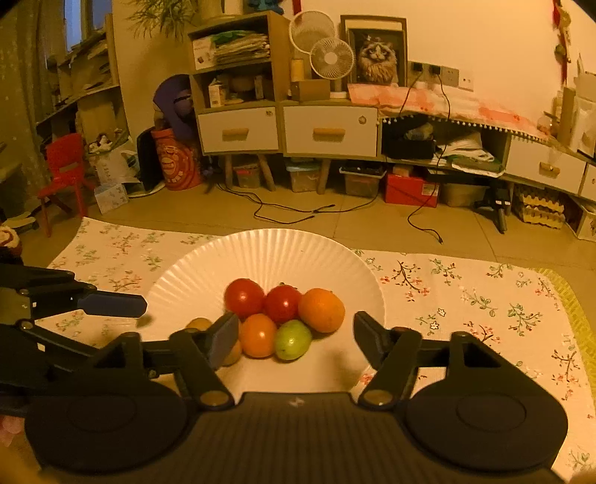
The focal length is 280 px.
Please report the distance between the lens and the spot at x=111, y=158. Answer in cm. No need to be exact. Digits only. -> 125
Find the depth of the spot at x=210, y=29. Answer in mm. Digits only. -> 815
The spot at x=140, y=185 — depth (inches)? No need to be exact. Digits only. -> 53
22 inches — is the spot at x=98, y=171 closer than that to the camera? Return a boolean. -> false
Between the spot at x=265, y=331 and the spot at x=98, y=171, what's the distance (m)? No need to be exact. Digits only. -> 1.65
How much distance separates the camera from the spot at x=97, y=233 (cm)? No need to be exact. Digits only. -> 40
